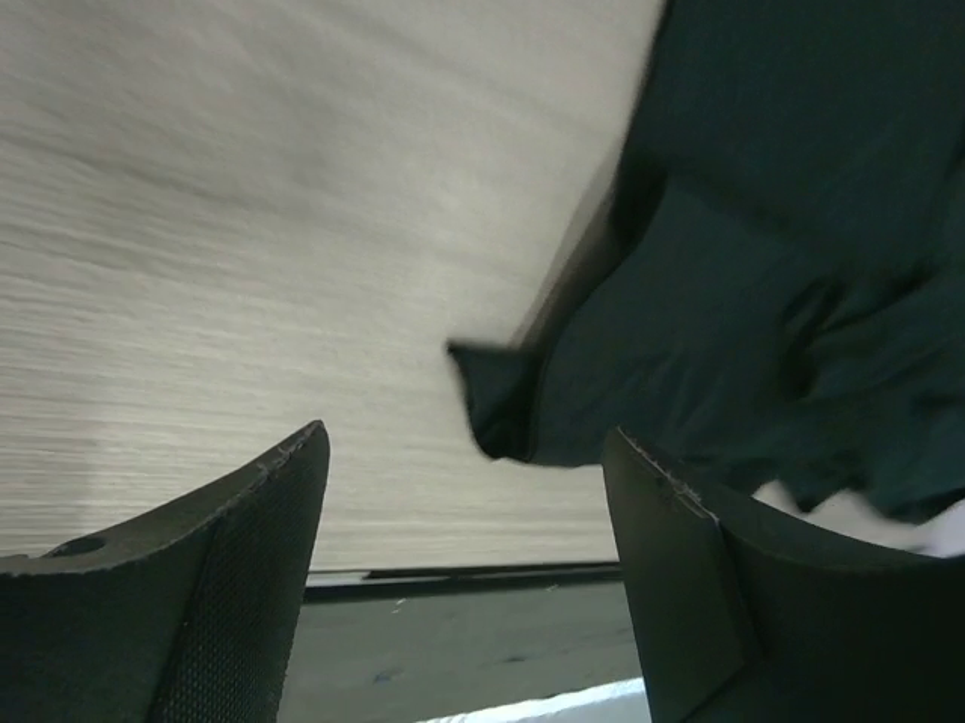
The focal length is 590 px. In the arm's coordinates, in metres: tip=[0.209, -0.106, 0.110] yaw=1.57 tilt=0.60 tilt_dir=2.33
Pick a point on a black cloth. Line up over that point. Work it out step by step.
Black cloth: pixel (772, 335)
Where the gripper would land: (355, 302)
Offset right in the image ≈ 0.251 m
Offset up in the image ≈ -0.063 m
Image right, in the arm's axes = (cos(yaw), sin(yaw)) = (cos(1.57), sin(1.57)) = (0.001, 1.000)
Image up, in the arm's axes = (-sin(yaw), cos(yaw)) = (-1.000, 0.001)
Move = offset right * image right + offset up * image up = 0.251 * (0.001, 1.000) + (-0.063) * (-1.000, 0.001) = (0.063, 0.251) m
New position = tip + move = (0.209, -0.106) + (0.063, 0.251) = (0.272, 0.145) m
Distance to move = sqrt(0.063^2 + 0.251^2) = 0.259 m
Already lined up (within 0.02 m)? 0.259 >= 0.02, so no
